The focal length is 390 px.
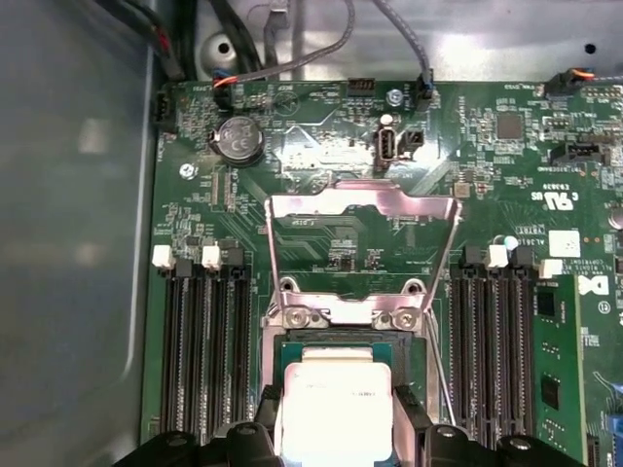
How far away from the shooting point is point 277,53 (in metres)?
0.200

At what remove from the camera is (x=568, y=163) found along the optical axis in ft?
0.564

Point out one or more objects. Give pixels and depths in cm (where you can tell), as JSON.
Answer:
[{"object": "cpu cover", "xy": [360, 196]}, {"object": "round battery", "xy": [239, 138], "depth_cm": 17.2}]

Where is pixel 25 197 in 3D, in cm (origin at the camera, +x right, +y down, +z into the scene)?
(-7.9, -1.2, 10.6)

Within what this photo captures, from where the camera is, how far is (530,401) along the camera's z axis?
15.9 cm

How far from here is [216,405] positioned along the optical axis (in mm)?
164

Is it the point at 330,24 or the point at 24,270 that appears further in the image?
the point at 330,24

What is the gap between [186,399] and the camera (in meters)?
0.165

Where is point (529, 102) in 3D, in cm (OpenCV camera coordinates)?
(10.1, -6.3, 17.6)

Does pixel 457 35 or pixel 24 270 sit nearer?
pixel 24 270

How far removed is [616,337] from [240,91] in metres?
0.200

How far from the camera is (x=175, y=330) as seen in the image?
0.547 feet

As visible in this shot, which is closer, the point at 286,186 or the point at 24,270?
the point at 24,270

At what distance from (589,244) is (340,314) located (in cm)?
11.5

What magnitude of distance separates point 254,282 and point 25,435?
9.2cm

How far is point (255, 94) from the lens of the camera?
0.181 m

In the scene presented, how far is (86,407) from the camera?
134 millimetres

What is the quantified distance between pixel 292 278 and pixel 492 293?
0.086 m
